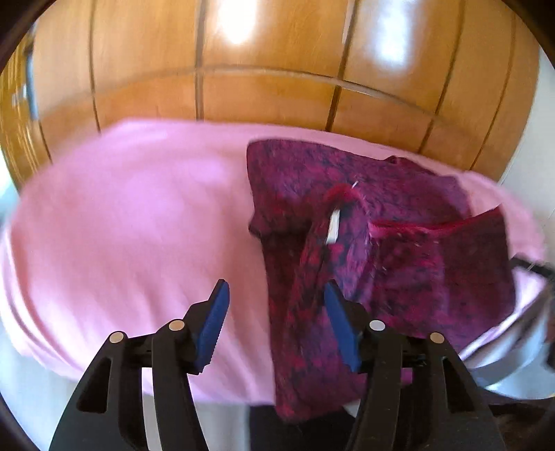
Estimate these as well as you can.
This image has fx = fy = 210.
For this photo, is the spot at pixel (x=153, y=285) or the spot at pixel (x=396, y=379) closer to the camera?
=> Pretty sure it's the spot at pixel (x=396, y=379).
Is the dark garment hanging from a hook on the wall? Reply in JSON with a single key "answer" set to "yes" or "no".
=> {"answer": "no"}
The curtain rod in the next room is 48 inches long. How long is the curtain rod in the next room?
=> 48 inches
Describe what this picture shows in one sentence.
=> A dark maroon garment is spread out on a pink surface in front of a brown panelled backing, with black gripper parts along the bottom edge.
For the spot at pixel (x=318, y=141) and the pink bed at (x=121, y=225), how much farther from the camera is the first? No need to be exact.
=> 9in farther.
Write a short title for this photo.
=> Maroon garment on a pink surface
